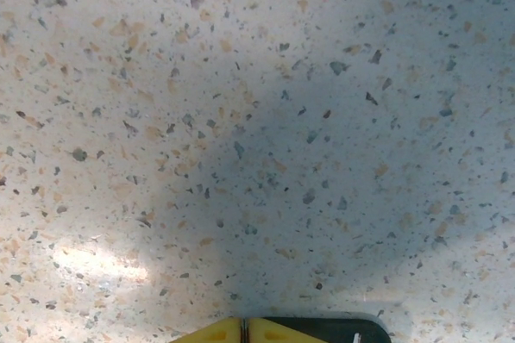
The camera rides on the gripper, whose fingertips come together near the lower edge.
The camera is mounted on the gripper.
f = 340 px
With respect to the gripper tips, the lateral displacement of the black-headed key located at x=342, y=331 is 3.0 cm right.
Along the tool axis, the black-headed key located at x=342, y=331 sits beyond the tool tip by 0.8 cm.
